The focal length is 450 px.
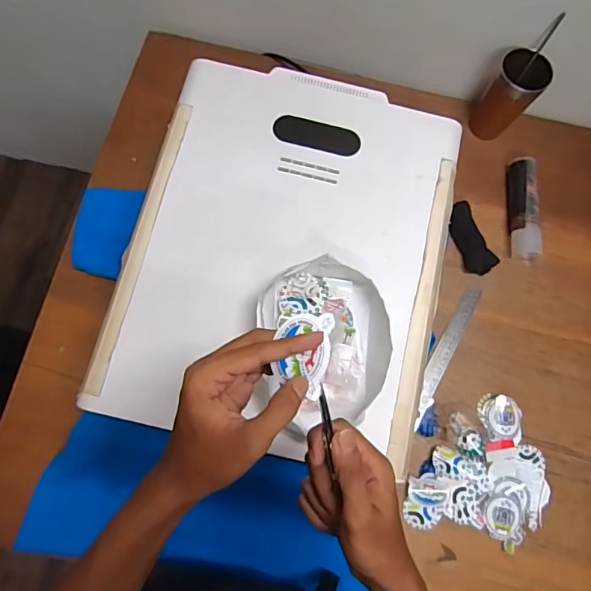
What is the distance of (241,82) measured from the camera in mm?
642

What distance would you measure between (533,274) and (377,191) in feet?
1.160

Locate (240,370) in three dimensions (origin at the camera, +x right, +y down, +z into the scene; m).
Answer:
(-0.039, 0.053, 0.318)

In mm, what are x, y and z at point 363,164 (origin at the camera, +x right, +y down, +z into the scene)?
(93, -180, 625)

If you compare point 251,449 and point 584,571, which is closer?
point 251,449

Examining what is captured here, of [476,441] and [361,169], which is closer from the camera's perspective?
[361,169]

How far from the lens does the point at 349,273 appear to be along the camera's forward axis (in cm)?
55.0

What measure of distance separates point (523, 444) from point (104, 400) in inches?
24.49

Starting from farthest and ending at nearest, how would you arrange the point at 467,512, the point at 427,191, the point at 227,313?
the point at 467,512, the point at 427,191, the point at 227,313

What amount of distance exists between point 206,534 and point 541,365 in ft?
1.946

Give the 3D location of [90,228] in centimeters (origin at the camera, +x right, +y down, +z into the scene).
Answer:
(-32.4, -10.6, 71.8)

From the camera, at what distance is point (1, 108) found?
1.534m

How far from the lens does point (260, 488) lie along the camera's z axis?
67.5 cm

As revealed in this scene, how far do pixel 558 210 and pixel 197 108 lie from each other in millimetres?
635

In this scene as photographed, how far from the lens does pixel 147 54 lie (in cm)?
86.4

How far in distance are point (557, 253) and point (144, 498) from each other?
0.750 meters

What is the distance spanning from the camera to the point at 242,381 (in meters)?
0.357

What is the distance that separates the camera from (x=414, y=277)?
1.935 ft

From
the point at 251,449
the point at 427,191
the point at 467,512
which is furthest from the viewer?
the point at 467,512

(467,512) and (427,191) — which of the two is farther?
(467,512)

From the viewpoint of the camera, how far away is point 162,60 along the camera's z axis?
2.861ft

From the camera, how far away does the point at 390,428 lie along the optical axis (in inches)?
21.52

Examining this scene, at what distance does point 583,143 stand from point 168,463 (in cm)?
89.0
